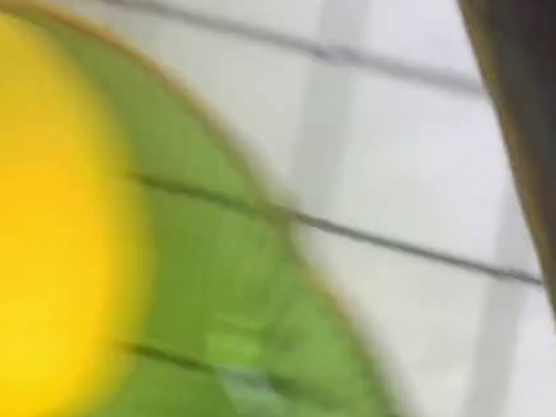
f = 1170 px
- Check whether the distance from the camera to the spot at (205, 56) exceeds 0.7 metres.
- no
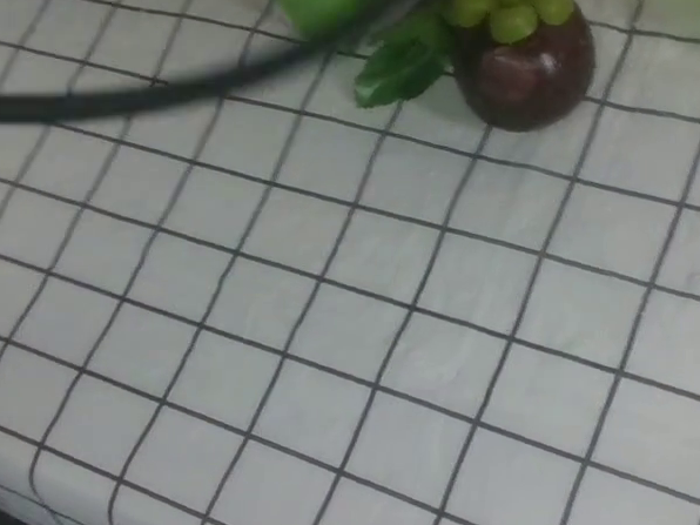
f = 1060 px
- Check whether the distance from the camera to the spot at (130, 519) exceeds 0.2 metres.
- yes
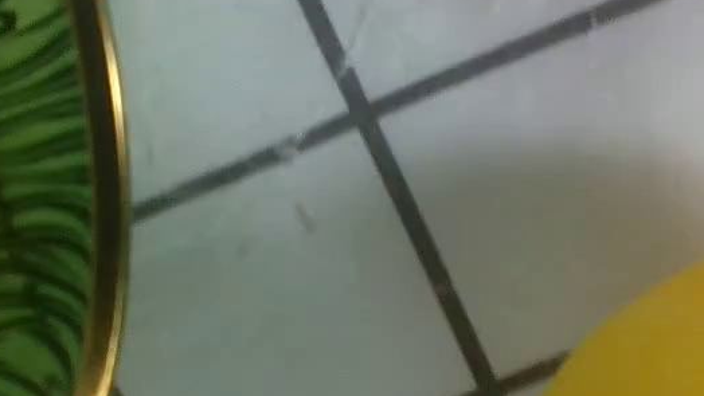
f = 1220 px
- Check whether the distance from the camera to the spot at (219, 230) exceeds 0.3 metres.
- no
